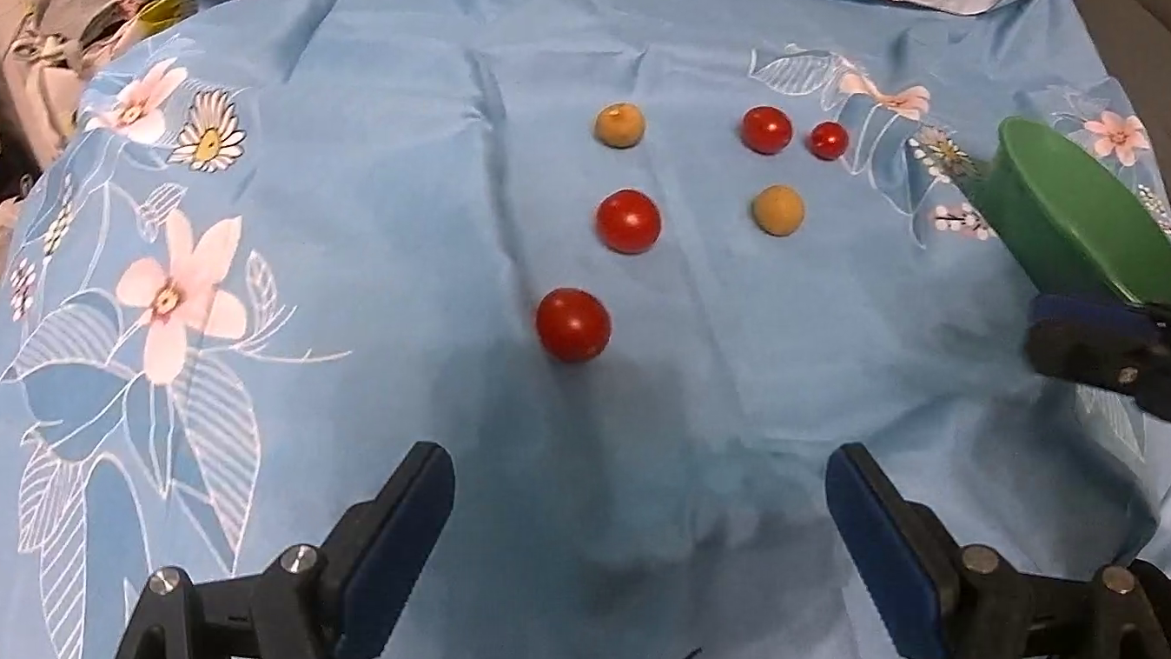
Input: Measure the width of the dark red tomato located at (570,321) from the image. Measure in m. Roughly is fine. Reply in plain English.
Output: The estimated width of the dark red tomato located at (570,321) is 0.03 meters.
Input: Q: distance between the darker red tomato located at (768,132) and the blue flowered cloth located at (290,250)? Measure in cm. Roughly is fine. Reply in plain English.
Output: Measured in 3D, the distance from the darker red tomato located at (768,132) to the blue flowered cloth located at (290,250) is 27 centimeters.
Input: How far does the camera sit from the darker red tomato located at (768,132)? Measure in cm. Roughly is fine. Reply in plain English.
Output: Looking through the camera, the darker red tomato located at (768,132) is about 30 centimeters away.
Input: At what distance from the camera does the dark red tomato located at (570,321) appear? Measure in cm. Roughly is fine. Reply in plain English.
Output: The dark red tomato located at (570,321) has a depth from the camera of 19 centimeters.
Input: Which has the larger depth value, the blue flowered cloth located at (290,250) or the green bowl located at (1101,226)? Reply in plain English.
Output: Out of the blue flowered cloth located at (290,250) and the green bowl located at (1101,226), the one further from the camera is the green bowl.
